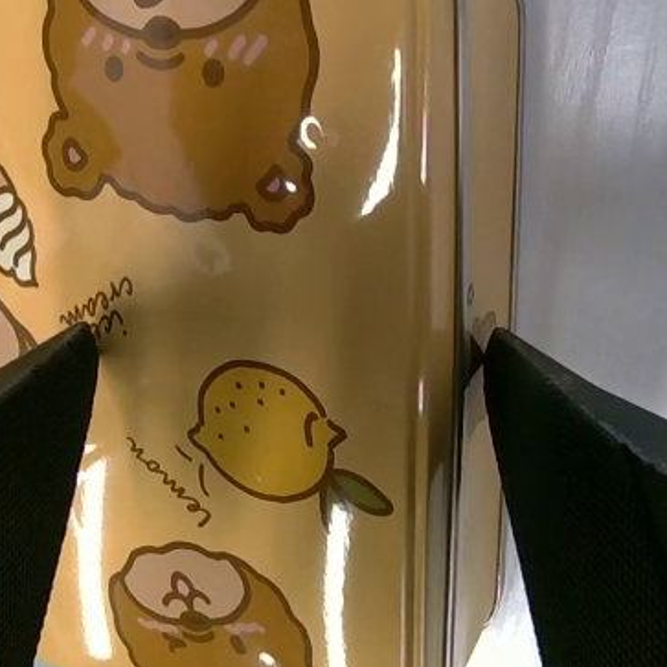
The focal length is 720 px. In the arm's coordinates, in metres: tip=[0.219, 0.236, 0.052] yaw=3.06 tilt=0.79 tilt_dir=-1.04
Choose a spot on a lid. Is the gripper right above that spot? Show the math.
Lid: pixel (245, 192)
Spot straight below the gripper: (288, 350)
Error right in the picture ≈ 0.003 m
Error up in the picture ≈ 0.035 m
Picture right, in the arm's axes = (cos(yaw), sin(yaw)) = (cos(3.06), sin(3.06)) = (-0.997, 0.082)
Picture up, in the arm's axes = (-sin(yaw), cos(yaw)) = (-0.082, -0.997)
Move = error right · picture right + error up · picture up = 0.003 · (-0.997, 0.082) + 0.035 · (-0.082, -0.997) = (-0.006, -0.035) m
Target = tip + move = (0.219, 0.236) + (-0.006, -0.035) = (0.213, 0.201) m
Length of the move = √((-0.006)² + (-0.035)²) = 0.036 m
Lined up (within 0.02 m)? 0.036 ≥ 0.02, so no
